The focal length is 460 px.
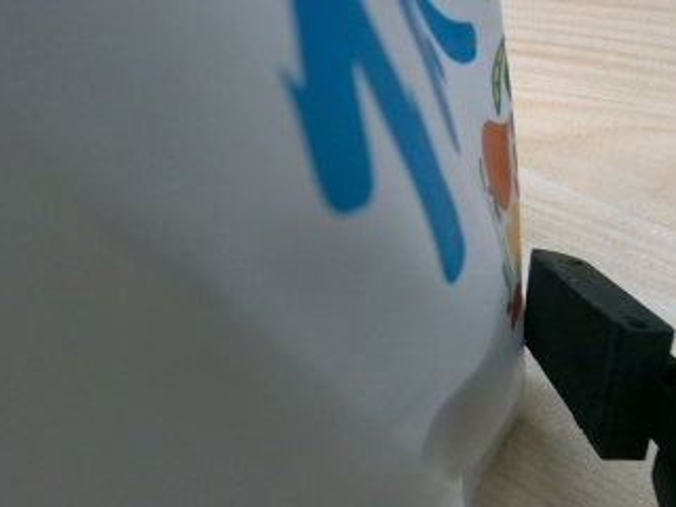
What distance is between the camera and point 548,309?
0.296ft

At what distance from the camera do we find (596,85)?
0.164 meters

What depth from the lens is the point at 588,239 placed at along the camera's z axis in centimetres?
13.5

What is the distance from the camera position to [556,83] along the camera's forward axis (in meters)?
0.171

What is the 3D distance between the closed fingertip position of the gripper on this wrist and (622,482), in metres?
0.067

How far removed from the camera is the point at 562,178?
0.487 feet

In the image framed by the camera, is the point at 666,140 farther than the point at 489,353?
Yes

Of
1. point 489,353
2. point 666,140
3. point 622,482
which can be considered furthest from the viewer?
point 666,140

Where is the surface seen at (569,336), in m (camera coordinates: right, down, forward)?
(0.043, 0.016, 0.082)

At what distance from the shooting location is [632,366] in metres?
0.069

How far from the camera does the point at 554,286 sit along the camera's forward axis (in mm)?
88

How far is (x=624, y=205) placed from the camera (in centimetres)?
13.6

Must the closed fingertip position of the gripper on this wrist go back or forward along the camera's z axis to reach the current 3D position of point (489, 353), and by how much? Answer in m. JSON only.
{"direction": "back", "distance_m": 0.030}

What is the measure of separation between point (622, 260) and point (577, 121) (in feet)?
0.192

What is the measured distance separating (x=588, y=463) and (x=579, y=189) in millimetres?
84

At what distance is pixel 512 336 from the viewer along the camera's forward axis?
0.298 feet

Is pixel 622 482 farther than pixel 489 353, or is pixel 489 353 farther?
pixel 622 482

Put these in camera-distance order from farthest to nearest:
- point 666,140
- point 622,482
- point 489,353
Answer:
point 666,140
point 622,482
point 489,353

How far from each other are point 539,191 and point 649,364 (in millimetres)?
91

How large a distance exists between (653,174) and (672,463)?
0.350 ft

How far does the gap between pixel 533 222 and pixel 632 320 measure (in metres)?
0.077

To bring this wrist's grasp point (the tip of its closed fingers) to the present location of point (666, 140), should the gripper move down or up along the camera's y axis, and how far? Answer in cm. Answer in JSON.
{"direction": "up", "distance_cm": 4.6}

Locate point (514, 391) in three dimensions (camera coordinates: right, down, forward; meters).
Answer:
(0.041, 0.032, 0.103)

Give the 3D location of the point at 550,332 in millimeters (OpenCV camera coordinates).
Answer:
(43, 16, 89)
